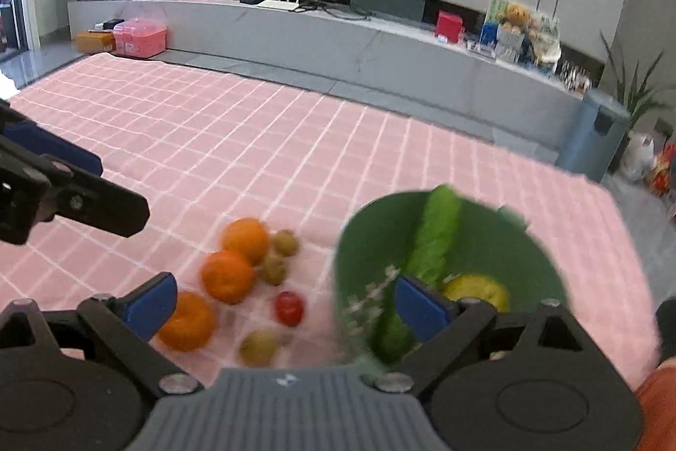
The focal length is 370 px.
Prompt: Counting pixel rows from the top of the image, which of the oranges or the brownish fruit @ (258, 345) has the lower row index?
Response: The oranges

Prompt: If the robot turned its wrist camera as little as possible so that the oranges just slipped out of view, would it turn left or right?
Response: Right

